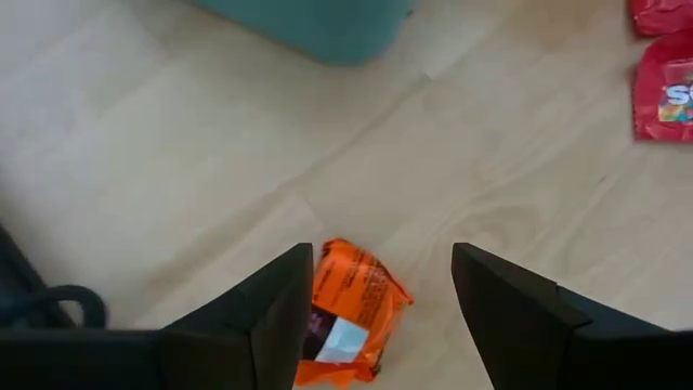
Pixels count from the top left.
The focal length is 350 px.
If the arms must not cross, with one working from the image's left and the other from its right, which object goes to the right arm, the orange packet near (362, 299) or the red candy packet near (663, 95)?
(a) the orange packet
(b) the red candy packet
b

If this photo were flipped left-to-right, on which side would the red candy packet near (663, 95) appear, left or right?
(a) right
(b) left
b

